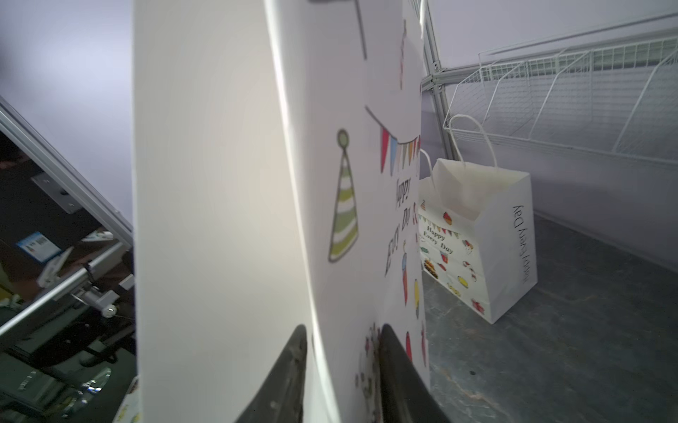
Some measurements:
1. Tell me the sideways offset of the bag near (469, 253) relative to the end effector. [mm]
right by 233 millimetres
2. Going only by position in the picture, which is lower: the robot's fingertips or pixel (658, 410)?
pixel (658, 410)
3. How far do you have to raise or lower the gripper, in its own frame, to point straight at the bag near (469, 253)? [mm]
down by 179 millimetres
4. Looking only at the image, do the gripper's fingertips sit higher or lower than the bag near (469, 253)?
lower
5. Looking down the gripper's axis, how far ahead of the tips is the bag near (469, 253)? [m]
0.292 metres
